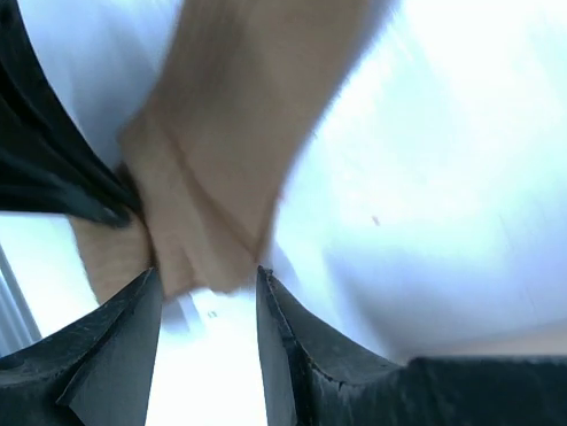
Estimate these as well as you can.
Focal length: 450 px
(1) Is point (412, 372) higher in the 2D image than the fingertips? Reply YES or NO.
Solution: NO
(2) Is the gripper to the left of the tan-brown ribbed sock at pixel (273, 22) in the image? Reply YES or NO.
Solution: YES
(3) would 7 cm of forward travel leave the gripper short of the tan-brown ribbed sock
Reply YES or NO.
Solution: YES
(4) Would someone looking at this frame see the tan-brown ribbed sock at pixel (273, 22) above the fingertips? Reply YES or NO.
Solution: YES
